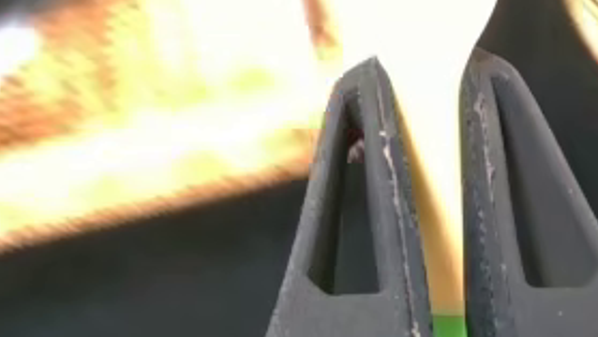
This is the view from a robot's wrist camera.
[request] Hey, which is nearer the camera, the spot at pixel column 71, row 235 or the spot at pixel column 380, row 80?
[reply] the spot at pixel column 380, row 80
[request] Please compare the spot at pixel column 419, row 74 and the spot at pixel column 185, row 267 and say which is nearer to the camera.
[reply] the spot at pixel column 419, row 74
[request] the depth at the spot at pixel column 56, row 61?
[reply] 25.6 centimeters
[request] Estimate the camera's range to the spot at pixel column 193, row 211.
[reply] 24.9 centimeters
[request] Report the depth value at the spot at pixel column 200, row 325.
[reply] 24.0 centimeters
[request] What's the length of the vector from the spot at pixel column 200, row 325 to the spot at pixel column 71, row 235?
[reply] 5.4 centimeters
